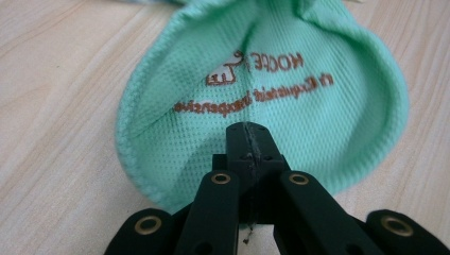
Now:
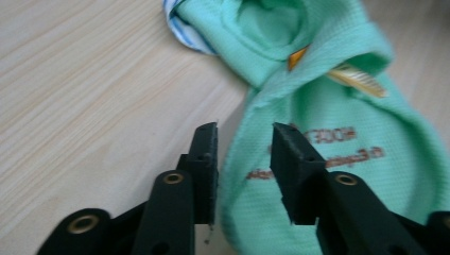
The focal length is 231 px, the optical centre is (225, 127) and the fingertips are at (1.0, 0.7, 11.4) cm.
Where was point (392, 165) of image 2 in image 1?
[340, 92]
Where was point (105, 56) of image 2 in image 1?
out of view
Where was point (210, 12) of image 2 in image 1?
out of view
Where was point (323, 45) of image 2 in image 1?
out of view
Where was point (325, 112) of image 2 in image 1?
[269, 35]
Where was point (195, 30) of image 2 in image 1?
out of view
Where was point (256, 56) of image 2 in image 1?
out of view
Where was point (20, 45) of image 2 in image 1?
out of view
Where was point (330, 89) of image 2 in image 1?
[276, 7]
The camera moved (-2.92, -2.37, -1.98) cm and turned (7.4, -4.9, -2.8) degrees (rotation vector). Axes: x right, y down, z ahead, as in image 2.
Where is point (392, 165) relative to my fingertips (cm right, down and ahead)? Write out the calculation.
Match in image 1: (340, 92)
Lens distortion: small
With the camera's turn undone = (340, 92) rotated by (-7.4, 4.9, 2.8) degrees = (365, 127)
Disparity in y = 127 − 165 = -38 px
Pixels from centre = 127 − 127 = 0 px
Depth = (focal length × move down − pixels from centre × move ahead) / disparity = (231 × (-2.37) − 0 × (-1.98)) / (-38) = (-547.47 − 0) / (-38) = -547.47 / (-38) = 14.4 cm
Right of the camera = (x − centre x) × depth / focal length = (392 − 225) × 14.4 / 231 = 10.4 cm
Down from the camera = (y − centre y) × depth / focal length = (165 − 127) × 14.4 / 231 = 2.4 cm
Offset = (right, down, depth) − fingertips = (10.4, 2.4, 14.4) − (1.0, 0.7, 11.4) = (9.4, 1.7, 3.0) cm
Between the fingers? no
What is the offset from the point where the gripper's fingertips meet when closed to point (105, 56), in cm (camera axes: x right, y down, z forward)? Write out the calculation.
Match in image 1: out of view, so can't triangulate
Depth by eye ≈ 17.3 cm
Right of the camera = (x − centre x) × depth / focal length = (105 − 225) × 17.3 / 231 = -9.0 cm
Down from the camera = (y − centre y) × depth / focal length = (56 − 127) × 17.3 / 231 = -5.3 cm
Offset = (right, down, depth) − fingertips = (-9.0, -5.3, 17.3) − (1.0, 0.7, 11.4) = (-10.0, -6.0, 5.9) cm
Between the fingers? no
